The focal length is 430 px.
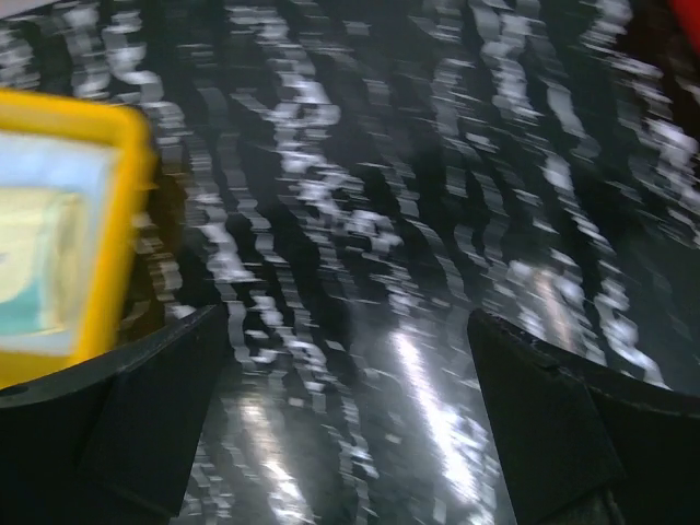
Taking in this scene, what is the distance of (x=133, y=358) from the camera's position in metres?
0.095

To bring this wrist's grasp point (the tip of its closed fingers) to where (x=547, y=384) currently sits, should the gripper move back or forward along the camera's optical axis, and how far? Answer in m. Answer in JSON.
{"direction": "back", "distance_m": 0.058}

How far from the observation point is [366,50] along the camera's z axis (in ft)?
1.369

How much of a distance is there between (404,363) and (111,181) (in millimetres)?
296

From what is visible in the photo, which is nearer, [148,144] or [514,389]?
[514,389]

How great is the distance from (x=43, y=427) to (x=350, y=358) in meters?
0.321

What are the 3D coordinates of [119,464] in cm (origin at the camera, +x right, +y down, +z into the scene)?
(-4.6, 3.9, 8.4)

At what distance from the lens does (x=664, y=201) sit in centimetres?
40.6

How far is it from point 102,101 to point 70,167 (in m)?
0.085

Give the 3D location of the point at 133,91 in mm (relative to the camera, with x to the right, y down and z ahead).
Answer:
(-208, -167, 403)

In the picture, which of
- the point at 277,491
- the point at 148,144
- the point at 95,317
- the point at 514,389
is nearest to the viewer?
the point at 514,389

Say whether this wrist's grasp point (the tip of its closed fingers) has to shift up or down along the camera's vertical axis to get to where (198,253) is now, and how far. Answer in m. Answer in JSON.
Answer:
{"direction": "up", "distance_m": 0.031}

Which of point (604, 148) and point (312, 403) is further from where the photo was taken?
point (604, 148)

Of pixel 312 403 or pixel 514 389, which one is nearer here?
pixel 514 389

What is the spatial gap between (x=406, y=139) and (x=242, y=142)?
15.5cm

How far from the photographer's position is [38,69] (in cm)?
40.2

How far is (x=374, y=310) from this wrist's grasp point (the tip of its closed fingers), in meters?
0.235

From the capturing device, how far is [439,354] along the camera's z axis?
37.9cm

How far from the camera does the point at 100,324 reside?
0.334 m

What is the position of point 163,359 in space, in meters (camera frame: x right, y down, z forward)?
(-0.045, 0.022, 0.101)

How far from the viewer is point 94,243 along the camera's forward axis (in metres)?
0.349

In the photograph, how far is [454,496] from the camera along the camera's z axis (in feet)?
1.191

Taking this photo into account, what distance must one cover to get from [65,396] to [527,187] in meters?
0.408

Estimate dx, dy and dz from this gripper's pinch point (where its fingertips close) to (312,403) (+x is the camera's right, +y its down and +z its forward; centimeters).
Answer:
(-3.2, 9.9, 22.0)

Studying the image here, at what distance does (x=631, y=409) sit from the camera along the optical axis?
0.065 metres

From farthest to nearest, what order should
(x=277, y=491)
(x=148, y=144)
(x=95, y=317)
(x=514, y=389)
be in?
(x=148, y=144) → (x=277, y=491) → (x=95, y=317) → (x=514, y=389)

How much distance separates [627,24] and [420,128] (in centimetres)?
24.6
